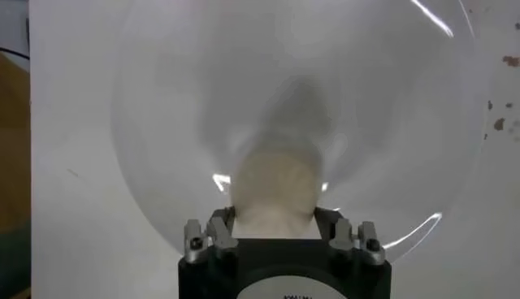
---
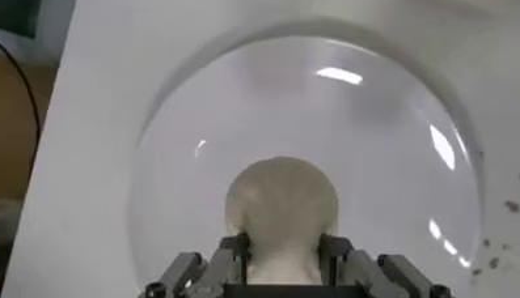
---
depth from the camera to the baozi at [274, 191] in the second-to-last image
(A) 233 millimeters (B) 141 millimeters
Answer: (A) 233 millimeters
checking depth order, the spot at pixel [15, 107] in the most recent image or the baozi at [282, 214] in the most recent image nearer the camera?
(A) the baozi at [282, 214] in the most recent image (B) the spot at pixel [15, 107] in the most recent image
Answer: (A) the baozi at [282, 214] in the most recent image
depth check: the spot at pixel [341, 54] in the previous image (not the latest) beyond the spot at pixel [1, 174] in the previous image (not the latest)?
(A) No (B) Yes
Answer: (A) No
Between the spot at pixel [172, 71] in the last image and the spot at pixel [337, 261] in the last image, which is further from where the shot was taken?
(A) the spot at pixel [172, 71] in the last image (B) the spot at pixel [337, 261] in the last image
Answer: (A) the spot at pixel [172, 71] in the last image
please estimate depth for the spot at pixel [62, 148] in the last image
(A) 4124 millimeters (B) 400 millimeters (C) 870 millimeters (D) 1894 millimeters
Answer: (B) 400 millimeters
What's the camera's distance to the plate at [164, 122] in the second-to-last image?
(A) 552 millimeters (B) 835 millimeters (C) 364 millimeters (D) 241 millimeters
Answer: (D) 241 millimeters
